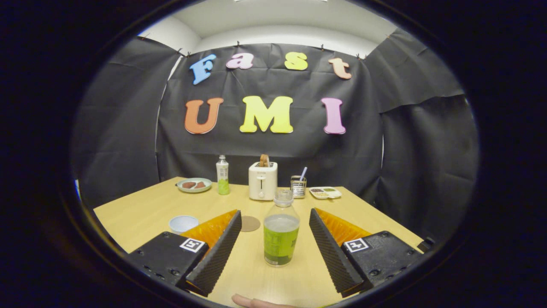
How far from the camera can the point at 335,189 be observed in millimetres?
703

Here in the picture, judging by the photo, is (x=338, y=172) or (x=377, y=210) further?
(x=338, y=172)

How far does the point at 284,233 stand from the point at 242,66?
1233 millimetres

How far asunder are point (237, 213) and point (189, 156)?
0.917 meters

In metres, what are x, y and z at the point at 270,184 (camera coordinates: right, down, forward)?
(-0.031, 0.136, 0.590)

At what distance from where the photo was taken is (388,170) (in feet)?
2.548

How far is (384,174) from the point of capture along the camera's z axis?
812mm

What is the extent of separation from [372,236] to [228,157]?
2.913ft

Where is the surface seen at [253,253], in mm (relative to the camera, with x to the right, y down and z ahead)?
(-58, 265, 245)

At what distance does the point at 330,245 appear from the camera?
7.3cm

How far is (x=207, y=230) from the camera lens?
0.296ft

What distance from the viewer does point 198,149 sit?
0.846m

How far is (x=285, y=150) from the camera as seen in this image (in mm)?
873

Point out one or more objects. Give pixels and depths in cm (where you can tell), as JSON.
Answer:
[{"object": "table", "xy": [141, 209]}, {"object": "bottle", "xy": [280, 233], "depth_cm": 18.5}]

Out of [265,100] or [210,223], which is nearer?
[210,223]

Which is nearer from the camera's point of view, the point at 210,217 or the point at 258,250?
the point at 258,250

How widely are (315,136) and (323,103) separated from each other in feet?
0.965

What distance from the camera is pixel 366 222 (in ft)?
1.150
